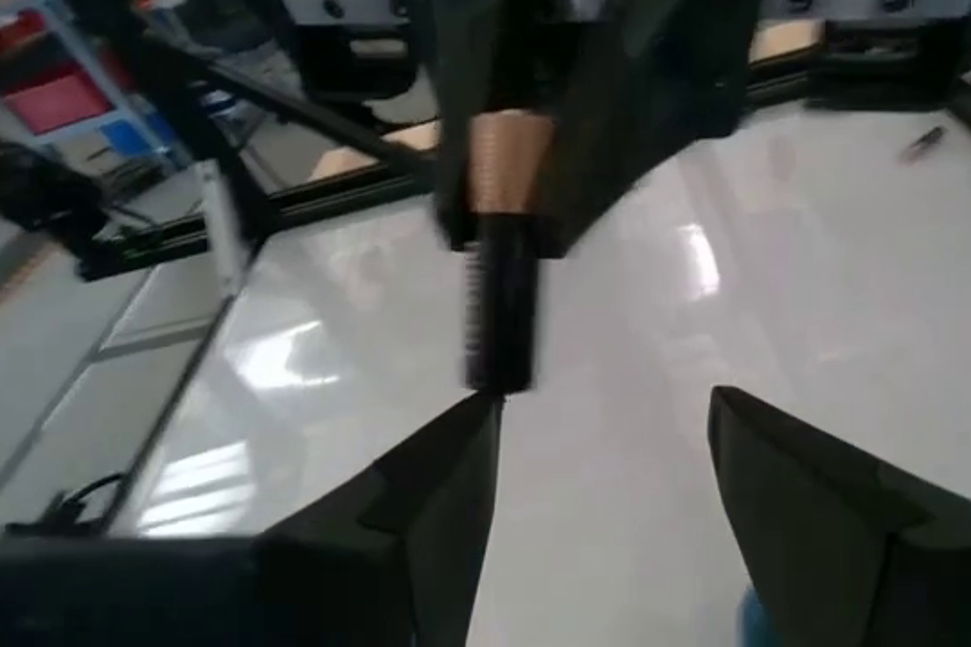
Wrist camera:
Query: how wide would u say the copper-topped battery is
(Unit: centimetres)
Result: 1.2 cm.
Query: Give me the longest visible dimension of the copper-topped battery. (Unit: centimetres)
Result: 1.7 cm.
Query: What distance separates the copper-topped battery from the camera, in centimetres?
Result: 9.7 cm.
